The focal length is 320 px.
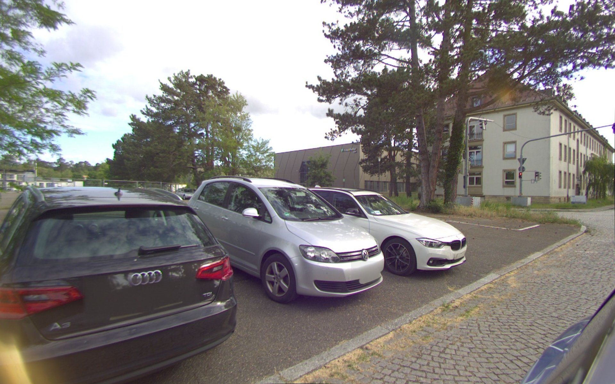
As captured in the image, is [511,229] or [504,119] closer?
[511,229]

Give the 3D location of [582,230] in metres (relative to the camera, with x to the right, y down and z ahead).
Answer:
(10.69, 1.56, 12.17)

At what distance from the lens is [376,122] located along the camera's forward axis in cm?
1515

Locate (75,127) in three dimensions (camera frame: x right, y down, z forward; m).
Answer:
(-8.15, -2.09, 11.38)

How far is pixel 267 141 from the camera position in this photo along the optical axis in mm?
43093

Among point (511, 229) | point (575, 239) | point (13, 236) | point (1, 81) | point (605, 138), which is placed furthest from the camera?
point (605, 138)

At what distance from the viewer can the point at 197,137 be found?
151 ft

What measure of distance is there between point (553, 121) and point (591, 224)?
29.4 metres

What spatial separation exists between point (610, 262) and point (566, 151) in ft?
147

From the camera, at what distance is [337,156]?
62.8 metres

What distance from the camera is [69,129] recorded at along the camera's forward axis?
11.2 meters

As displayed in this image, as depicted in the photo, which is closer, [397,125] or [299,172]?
[397,125]

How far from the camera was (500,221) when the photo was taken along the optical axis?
14.3 metres

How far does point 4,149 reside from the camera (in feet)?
23.5

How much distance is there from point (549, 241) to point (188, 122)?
44.3 meters

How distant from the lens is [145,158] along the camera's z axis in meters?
42.6

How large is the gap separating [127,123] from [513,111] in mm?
50691

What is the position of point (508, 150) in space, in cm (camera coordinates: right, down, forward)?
(2620, -471, 4069)

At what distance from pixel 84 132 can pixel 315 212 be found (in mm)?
10493

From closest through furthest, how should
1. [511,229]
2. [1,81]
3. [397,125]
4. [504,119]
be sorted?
[1,81], [511,229], [397,125], [504,119]

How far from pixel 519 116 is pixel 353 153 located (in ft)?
88.3

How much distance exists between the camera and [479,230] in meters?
11.3

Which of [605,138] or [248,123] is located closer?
[248,123]
